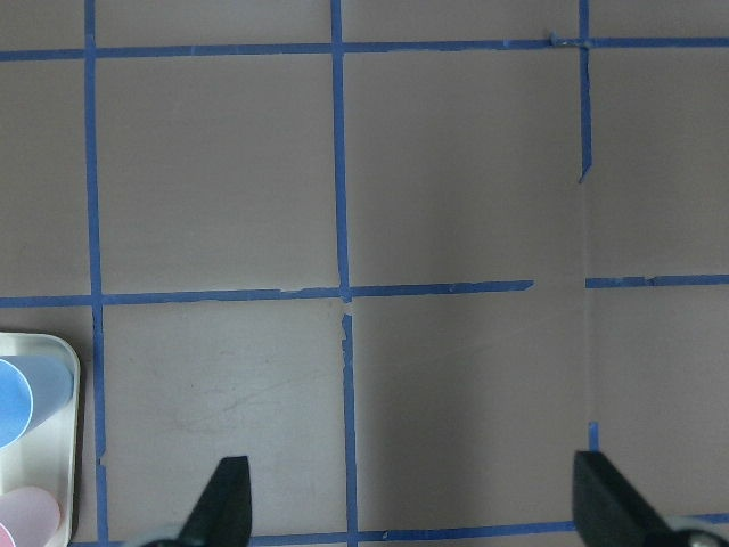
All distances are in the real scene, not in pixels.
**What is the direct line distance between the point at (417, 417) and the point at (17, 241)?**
425 mm

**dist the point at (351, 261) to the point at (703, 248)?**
353 mm

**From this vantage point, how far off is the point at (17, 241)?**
511 mm

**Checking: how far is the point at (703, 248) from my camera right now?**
528 mm

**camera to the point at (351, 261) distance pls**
519 mm

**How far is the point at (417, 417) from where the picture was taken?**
520 mm

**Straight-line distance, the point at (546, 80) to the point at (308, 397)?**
392 mm

